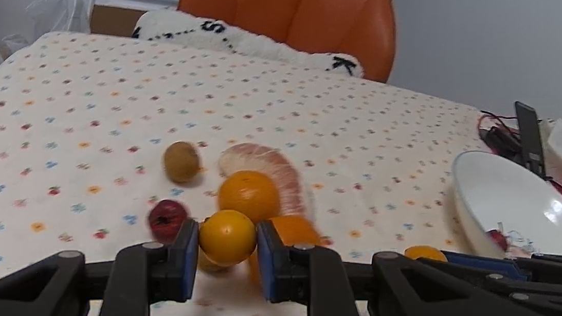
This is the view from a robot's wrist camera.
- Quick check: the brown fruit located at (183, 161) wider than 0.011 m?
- yes
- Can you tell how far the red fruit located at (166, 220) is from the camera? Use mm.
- Its depth is about 202 mm.
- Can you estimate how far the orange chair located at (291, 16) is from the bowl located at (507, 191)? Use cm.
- About 63 cm, straight-line.
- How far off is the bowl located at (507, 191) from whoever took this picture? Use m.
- I'd say 0.32 m.
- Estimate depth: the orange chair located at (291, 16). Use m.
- I'd say 0.83 m.
